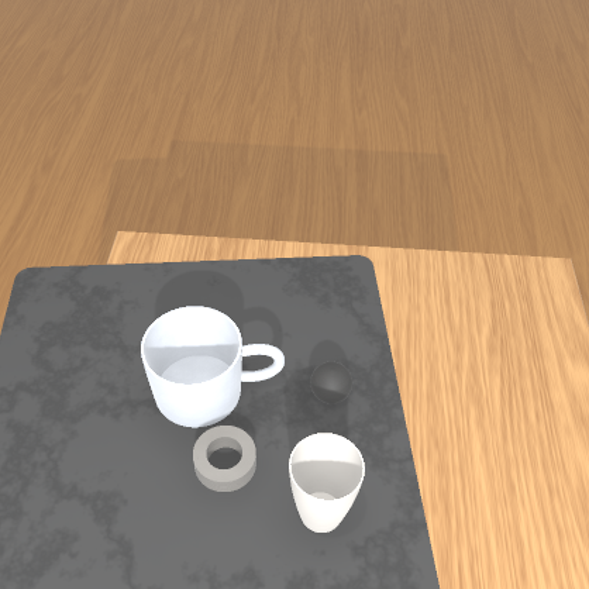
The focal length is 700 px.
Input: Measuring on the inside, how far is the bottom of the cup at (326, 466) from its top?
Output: 8 cm.
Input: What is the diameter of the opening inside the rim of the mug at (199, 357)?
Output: 9 cm.
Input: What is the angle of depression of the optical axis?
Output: 49°.
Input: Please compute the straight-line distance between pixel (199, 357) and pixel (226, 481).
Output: 15 cm.
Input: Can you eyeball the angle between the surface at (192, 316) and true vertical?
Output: 2°.
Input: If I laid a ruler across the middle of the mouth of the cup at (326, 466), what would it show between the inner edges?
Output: 6 cm.
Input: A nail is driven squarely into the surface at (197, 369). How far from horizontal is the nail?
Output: 90°.
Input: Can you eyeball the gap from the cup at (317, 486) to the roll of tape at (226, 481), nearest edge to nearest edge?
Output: 5 cm.
